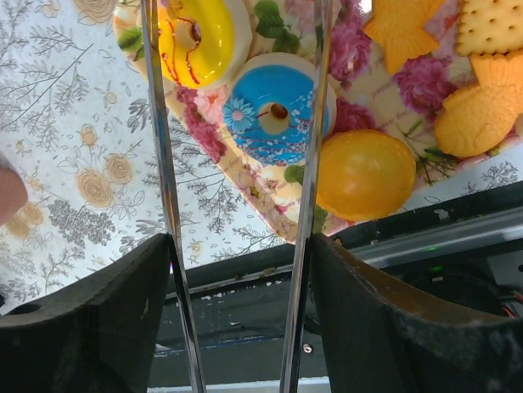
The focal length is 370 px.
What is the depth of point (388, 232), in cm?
28.4
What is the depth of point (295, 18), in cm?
21.6
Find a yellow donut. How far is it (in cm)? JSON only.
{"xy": [205, 36], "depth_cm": 21.1}
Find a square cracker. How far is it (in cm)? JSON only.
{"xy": [519, 17], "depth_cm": 17.4}
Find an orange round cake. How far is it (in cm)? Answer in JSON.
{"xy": [366, 173], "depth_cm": 21.3}
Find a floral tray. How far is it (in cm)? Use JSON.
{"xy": [374, 57], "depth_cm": 21.1}
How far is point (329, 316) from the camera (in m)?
0.112
